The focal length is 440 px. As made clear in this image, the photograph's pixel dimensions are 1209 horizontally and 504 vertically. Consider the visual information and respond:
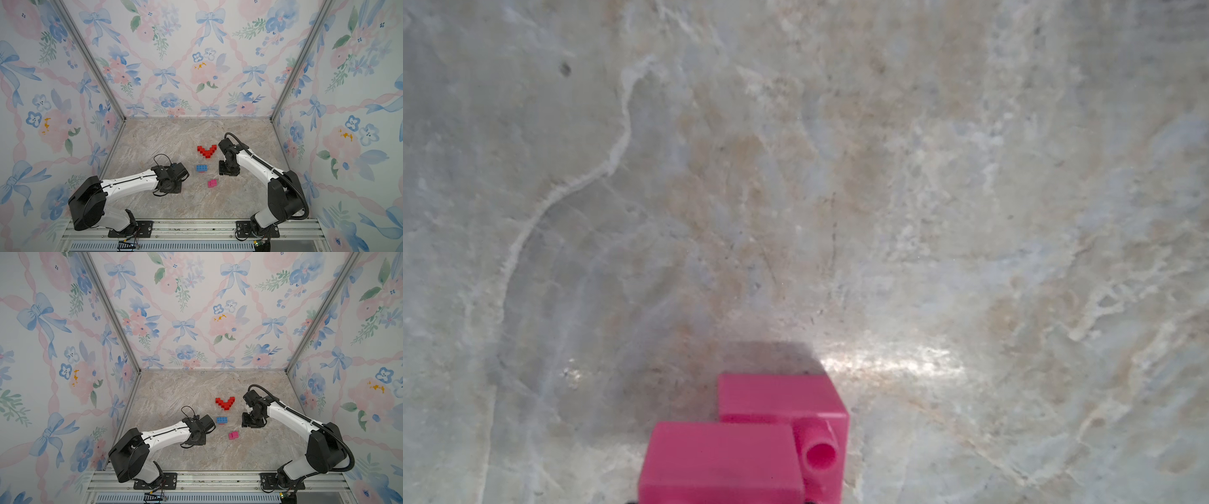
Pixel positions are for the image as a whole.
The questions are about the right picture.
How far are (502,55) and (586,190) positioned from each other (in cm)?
3.4

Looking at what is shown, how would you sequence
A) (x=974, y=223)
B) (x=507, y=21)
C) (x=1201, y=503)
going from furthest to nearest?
1. (x=1201, y=503)
2. (x=974, y=223)
3. (x=507, y=21)

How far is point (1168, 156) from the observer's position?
13.3 cm

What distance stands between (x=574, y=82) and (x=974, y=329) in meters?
0.121

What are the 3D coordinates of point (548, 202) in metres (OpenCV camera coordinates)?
(-0.064, -0.012, 0.100)

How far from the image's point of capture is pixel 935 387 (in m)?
0.133

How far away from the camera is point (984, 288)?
0.130 m

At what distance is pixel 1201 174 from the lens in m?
0.136

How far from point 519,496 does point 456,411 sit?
30mm

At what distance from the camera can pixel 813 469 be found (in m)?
0.101

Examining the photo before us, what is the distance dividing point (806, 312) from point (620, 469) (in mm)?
69

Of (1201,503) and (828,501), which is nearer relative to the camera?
(828,501)

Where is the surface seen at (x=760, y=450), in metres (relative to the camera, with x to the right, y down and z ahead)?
(-0.010, 0.037, 0.086)

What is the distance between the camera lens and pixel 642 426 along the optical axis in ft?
0.383

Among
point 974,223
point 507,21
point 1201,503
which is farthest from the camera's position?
point 1201,503

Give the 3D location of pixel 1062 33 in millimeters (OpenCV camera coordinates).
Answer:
(58, -48, 121)

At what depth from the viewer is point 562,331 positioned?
0.107 metres

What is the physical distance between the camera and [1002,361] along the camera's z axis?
0.446 ft

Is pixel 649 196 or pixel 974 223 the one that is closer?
pixel 649 196

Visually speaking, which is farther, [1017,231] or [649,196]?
[1017,231]

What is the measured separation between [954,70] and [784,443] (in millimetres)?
91

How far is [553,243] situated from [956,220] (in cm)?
10.4

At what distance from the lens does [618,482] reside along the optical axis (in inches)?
4.66
